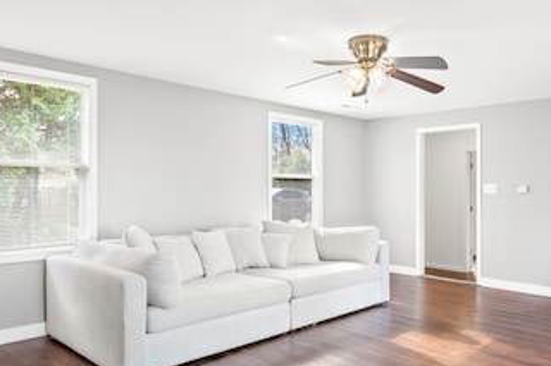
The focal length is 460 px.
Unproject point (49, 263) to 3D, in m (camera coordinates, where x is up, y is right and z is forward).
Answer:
(-0.67, -1.87, 3.88)

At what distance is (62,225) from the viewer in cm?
417

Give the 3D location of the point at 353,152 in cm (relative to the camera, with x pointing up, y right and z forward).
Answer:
(48, 123, 721)

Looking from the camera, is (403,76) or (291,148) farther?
(291,148)

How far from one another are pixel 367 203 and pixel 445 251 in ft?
5.31

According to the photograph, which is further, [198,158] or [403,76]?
[198,158]

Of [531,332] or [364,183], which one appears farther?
[364,183]

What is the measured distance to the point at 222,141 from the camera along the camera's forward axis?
17.6ft

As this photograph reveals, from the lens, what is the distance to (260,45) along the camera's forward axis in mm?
3668

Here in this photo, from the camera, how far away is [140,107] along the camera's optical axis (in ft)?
15.1

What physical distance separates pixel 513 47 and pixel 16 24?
12.1 ft

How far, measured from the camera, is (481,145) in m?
6.06

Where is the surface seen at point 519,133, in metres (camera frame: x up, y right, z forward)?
(0.62, 3.06, 5.74)

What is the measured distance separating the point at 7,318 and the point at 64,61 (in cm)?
222

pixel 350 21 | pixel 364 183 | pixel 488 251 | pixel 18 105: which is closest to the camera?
pixel 350 21

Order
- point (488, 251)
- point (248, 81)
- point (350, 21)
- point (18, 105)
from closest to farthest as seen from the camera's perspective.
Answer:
point (350, 21) < point (18, 105) < point (248, 81) < point (488, 251)

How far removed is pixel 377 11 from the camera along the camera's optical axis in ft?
9.58

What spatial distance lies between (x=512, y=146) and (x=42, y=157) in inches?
209

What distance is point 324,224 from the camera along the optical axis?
6.68 meters

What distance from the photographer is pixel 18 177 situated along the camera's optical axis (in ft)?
12.9

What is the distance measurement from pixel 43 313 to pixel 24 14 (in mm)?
2411

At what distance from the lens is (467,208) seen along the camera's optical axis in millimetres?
7440

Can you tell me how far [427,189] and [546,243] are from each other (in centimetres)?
264
